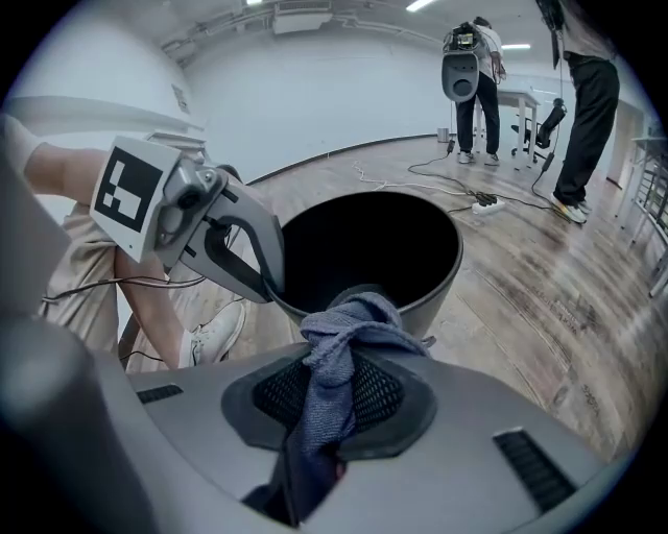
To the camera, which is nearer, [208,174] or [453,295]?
[208,174]

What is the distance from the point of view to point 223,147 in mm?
2183

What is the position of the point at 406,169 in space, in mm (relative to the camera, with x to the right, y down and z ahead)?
(609, -787, 1116)

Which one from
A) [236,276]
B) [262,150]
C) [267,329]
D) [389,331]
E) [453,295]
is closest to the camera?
[389,331]

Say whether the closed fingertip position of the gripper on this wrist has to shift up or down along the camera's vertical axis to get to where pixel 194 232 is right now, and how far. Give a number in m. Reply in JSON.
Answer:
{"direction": "up", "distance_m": 0.082}

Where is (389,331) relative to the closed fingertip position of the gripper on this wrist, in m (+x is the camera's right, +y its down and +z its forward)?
(0.041, -0.014, -0.020)

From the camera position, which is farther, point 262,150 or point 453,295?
point 262,150

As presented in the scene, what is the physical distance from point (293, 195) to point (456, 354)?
138.6 cm

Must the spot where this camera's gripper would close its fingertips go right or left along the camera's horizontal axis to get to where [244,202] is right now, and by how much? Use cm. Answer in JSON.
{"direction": "left", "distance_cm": 6.8}

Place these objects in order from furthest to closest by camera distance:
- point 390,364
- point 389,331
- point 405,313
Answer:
point 405,313, point 389,331, point 390,364

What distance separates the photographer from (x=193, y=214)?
0.106m

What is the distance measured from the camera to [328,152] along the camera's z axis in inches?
107.69

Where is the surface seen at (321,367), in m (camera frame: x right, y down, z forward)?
(-0.006, 0.057, 0.078)

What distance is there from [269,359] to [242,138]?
3.566 m

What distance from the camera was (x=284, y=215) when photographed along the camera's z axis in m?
0.960

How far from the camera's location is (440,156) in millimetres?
1321

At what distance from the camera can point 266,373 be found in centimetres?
5.8

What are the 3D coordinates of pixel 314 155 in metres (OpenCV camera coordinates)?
(-0.350, -2.139, 2.728)

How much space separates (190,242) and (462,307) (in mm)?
493

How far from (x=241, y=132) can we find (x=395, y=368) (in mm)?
3615

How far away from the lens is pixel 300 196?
1.166 meters

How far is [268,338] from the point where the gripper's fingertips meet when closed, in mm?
340

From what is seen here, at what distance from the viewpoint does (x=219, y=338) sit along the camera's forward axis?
339 millimetres

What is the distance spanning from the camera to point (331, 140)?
2591 mm

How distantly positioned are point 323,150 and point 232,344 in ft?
11.091

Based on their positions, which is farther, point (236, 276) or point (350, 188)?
point (350, 188)

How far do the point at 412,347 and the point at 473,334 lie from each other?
32.6cm
